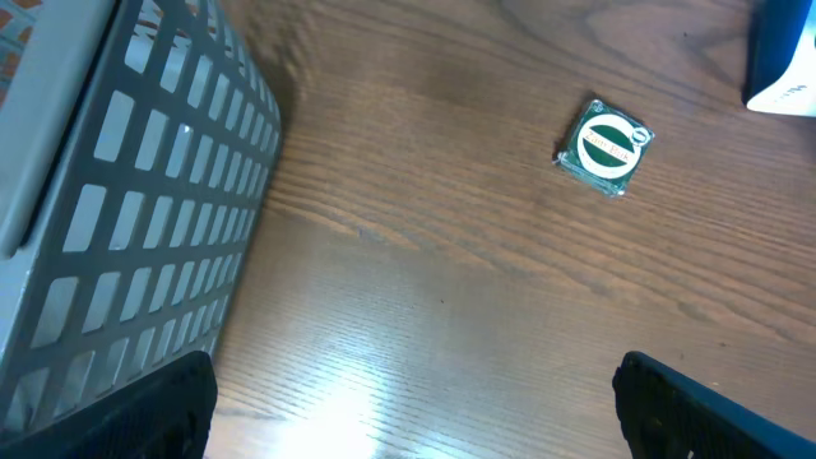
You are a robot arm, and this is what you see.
Align with the green-and-white round label: left or right?
=> Right
hmm, the grey slatted basket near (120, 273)... left of my hand or right?
=> Left
What distance is the grey slatted basket from the camera at?
=> 0.186 metres
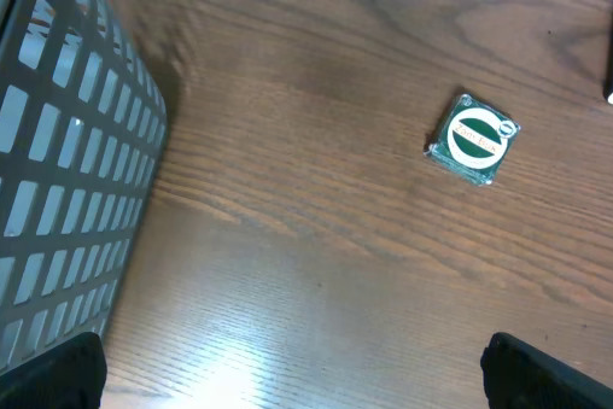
Align with the green-and-white round label: left or right?
=> Right
hmm, the grey slatted basket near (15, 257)... left of my hand or right?
=> Left
What distance is the green-and-white round label from the camera at?
=> 0.357 metres
